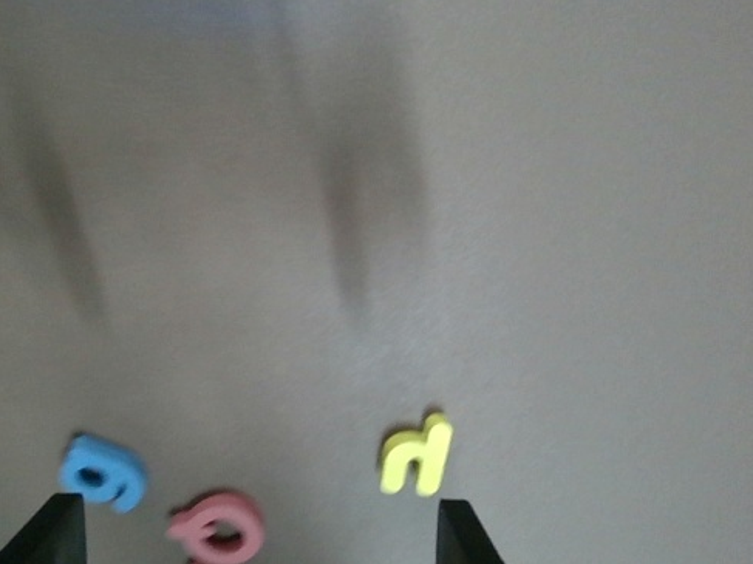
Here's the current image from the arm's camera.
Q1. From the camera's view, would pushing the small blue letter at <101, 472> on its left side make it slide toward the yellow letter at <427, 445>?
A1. yes

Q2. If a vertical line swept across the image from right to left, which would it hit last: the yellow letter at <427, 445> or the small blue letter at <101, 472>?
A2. the small blue letter

